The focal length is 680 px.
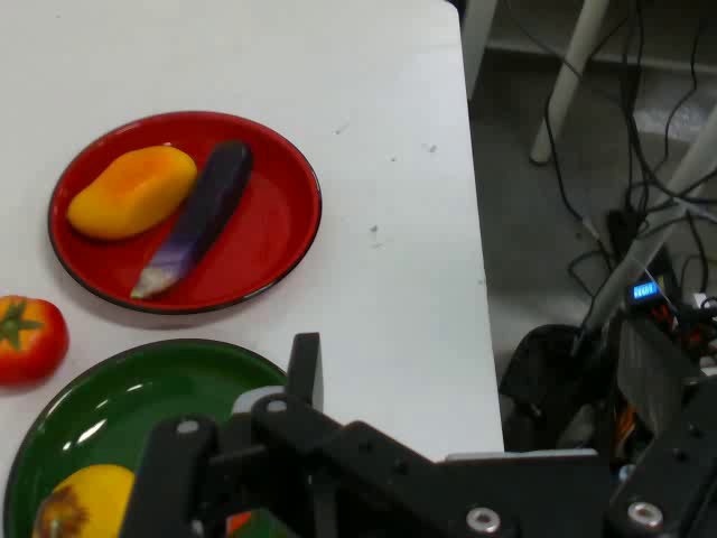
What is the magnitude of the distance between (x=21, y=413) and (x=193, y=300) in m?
0.155

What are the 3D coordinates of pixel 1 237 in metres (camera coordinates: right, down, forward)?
(-0.321, -0.028, 0.614)

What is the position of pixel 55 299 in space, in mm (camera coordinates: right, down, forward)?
(-258, 27, 581)

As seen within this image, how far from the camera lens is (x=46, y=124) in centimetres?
70.0

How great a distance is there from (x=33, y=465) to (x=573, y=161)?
1577mm

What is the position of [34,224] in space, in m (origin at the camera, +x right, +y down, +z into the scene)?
(-0.297, -0.040, 0.624)

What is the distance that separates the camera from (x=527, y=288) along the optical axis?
153.1 cm

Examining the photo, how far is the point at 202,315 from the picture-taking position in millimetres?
583

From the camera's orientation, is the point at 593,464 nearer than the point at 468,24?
Yes

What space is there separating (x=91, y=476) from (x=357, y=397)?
20.7cm

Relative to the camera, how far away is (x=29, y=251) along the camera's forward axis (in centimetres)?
60.7

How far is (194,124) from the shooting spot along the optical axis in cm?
68.7

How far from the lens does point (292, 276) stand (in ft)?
2.023

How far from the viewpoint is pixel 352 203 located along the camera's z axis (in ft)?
2.219

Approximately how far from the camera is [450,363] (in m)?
0.580

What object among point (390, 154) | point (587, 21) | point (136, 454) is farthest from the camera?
point (587, 21)

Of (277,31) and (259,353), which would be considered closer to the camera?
(259,353)

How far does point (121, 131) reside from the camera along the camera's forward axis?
2.161 ft

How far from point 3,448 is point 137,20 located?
1.740 ft

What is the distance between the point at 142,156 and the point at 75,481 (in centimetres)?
30.0

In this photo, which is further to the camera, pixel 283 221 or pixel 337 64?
pixel 337 64

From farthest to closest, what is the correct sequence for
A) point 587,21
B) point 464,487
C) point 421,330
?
point 587,21 > point 421,330 > point 464,487

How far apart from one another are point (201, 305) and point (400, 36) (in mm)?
468
